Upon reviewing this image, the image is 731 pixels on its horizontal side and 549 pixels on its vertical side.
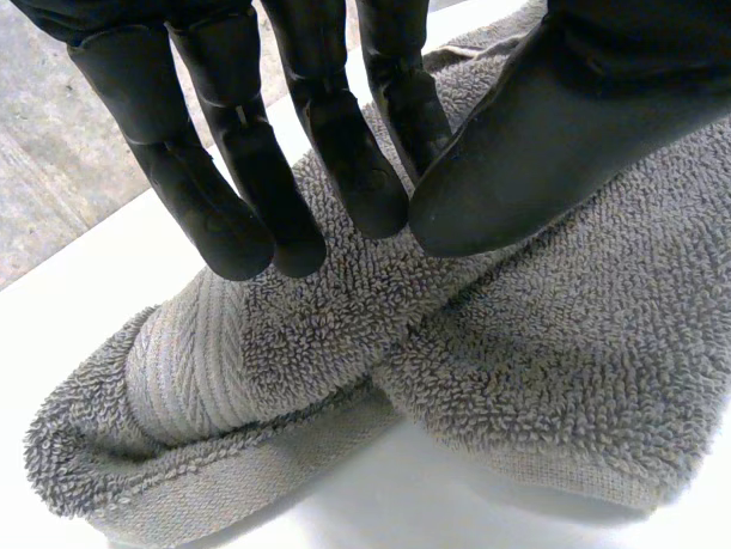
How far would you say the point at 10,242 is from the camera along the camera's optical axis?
574 mm

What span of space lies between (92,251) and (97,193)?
142 mm

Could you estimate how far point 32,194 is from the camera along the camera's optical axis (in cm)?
58.3

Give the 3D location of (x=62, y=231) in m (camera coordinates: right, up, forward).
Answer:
(-0.391, 0.055, 0.609)

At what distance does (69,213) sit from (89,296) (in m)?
0.252

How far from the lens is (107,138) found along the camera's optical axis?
0.628m

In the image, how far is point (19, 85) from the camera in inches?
22.06

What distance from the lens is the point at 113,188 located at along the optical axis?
642 millimetres

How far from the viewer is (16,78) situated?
1.831 feet

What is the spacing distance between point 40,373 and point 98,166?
0.382 m

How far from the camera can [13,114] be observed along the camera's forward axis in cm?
56.1

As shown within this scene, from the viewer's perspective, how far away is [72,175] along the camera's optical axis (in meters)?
0.608

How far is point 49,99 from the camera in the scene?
1.908ft

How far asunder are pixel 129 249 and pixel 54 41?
308mm

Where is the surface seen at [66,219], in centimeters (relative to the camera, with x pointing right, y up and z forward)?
(-38.7, 7.1, 61.0)

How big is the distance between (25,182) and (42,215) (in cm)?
4.3

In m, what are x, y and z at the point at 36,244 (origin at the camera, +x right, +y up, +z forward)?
(-0.413, 0.037, 0.592)
